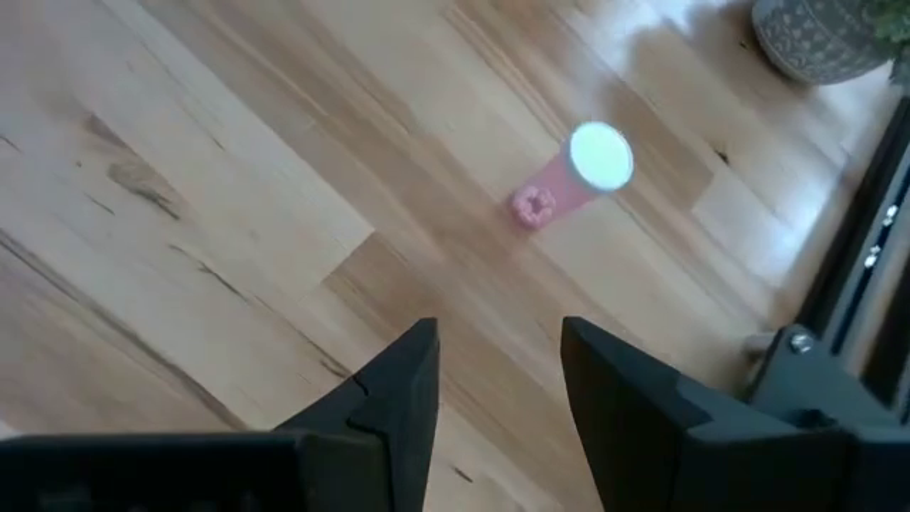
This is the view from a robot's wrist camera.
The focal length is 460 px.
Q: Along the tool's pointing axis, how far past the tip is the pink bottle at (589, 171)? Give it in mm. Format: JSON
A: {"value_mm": 67}
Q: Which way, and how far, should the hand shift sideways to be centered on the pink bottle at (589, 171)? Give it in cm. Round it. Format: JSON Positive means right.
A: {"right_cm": 3}
